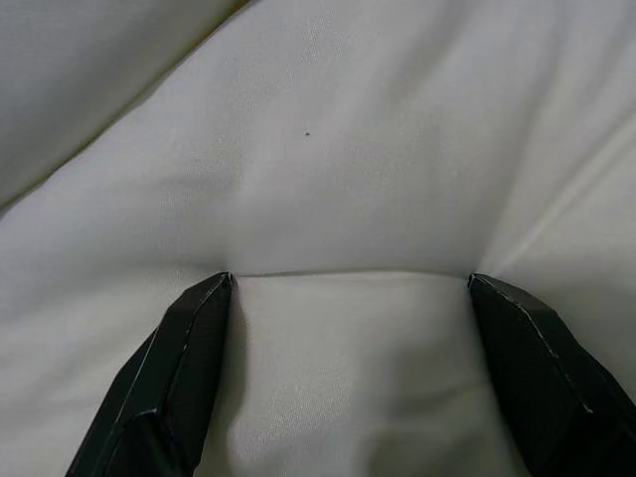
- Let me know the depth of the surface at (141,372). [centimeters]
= 7
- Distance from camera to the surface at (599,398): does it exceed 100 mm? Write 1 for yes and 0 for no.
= 0
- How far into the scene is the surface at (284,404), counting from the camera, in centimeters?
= 9
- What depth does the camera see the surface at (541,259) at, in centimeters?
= 10
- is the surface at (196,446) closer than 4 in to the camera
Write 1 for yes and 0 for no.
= 1
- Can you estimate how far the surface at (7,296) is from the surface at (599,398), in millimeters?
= 135
